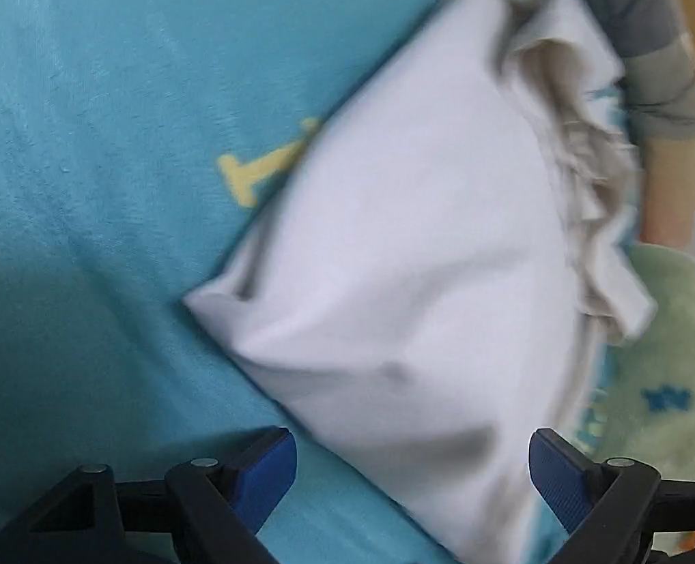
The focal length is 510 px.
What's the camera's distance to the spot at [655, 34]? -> 51.4 cm.
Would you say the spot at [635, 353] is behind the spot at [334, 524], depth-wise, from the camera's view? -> Yes.
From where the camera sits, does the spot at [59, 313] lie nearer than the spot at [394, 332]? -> Yes.
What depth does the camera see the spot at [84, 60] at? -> 11.6 cm.
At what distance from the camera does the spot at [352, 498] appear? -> 17.4 cm.
